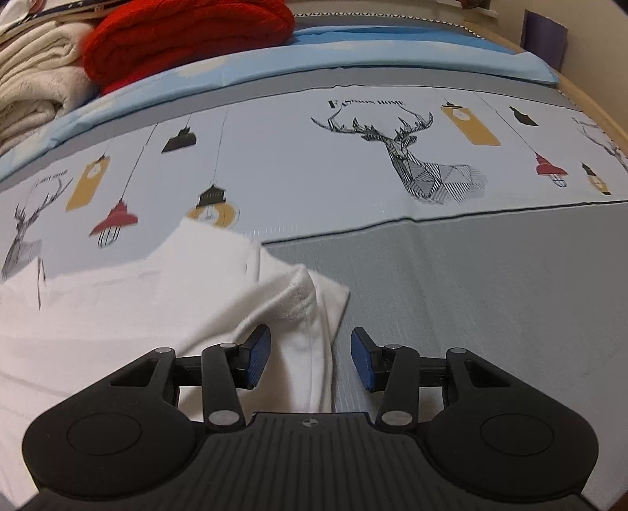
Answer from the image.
Q1. What's the depth of the spot at (522, 99) in this frame?
1: 72.9 cm
2: 44.7 cm
3: 118.9 cm
A1. 2: 44.7 cm

Q2. What distance separates the red blanket located at (176, 39) from the camera?
1: 50.7 cm
2: 82.9 cm
A2. 1: 50.7 cm

Q3. Guess how far the spot at (316, 60) is from the lens.
1: 49.6 cm
2: 193.1 cm
3: 381.2 cm
4: 97.8 cm
A3. 1: 49.6 cm

Q4. What's the z-distance of the spot at (185, 161) from the camera?
1: 55.6 cm
2: 13.7 cm
3: 21.8 cm
4: 34.8 cm
A4. 4: 34.8 cm

Q5. Checking: how far is the spot at (533, 362) from my camera right now?
1: 9.4 cm
2: 66.9 cm
3: 18.1 cm
4: 34.8 cm
A5. 3: 18.1 cm

Q6. In the actual world, the spot at (220, 379) is how far from the red blanket located at (176, 39)?
1: 78.6 cm
2: 289.5 cm
3: 150.8 cm
A6. 1: 78.6 cm

